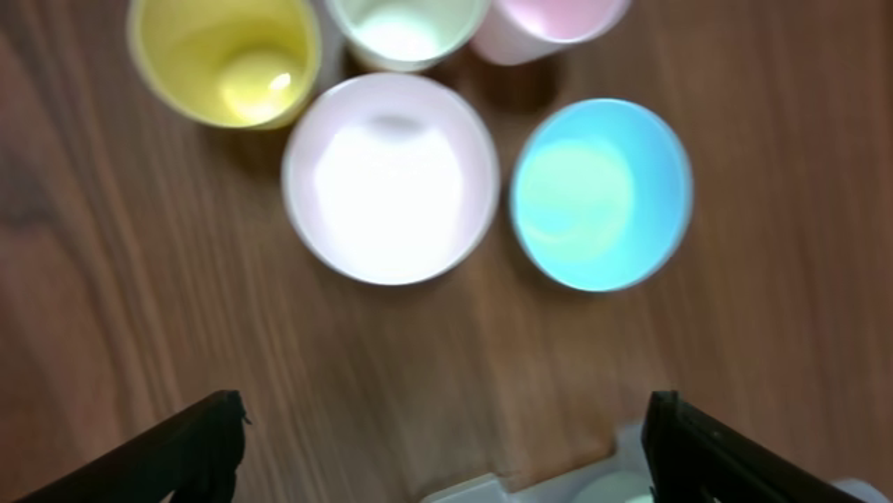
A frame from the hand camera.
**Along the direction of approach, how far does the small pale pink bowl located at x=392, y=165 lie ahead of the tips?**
around 22.5 cm

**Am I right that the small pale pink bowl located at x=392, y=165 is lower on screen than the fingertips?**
no

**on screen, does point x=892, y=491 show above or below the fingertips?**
below

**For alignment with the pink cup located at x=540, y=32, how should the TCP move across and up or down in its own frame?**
right 4.8 cm, then up 7.1 cm

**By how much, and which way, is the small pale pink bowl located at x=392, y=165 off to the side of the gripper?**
left 3.6 cm

